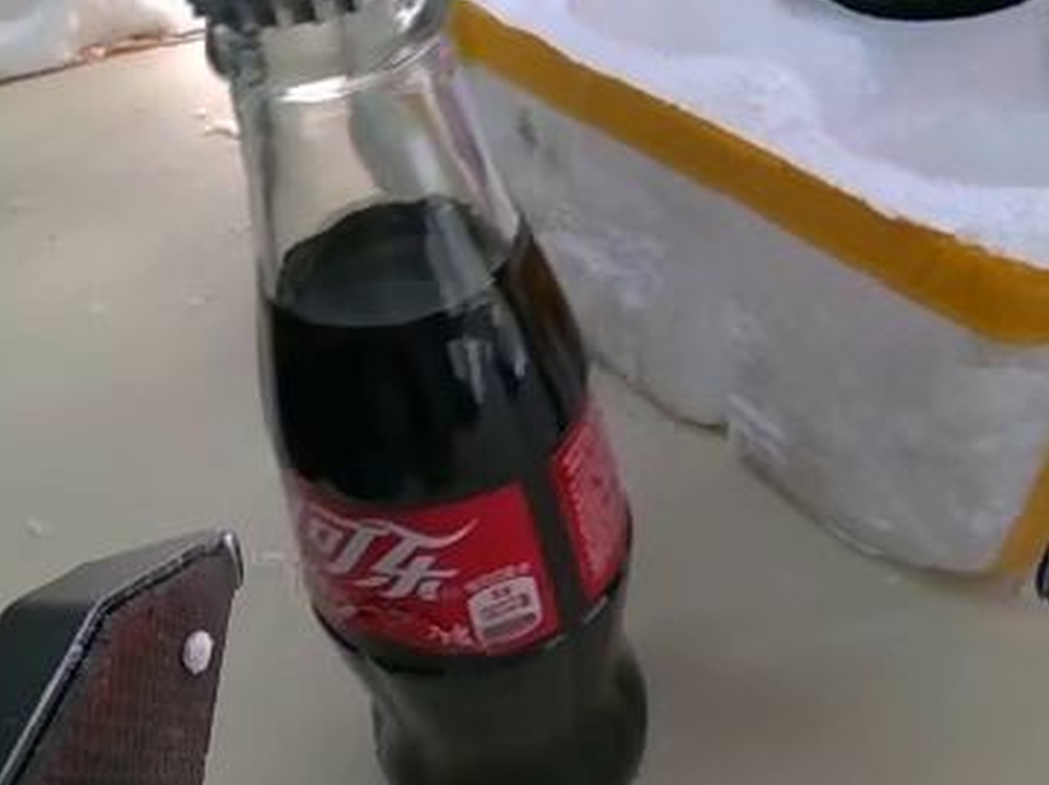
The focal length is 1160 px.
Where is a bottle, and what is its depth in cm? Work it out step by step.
Pixel: (432, 414)
Edges: (264, 402), (572, 317)
Size in pixels = √((572 − 264)² + (402 − 317)²) = 320 px
Physical size ≈ 4.5 cm
Depth = focal length × physical size / size in pixels = 1160 × 4.5 / 320 = 16.3 cm
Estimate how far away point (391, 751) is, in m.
0.23
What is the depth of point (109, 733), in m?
0.07
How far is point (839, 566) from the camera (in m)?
0.27
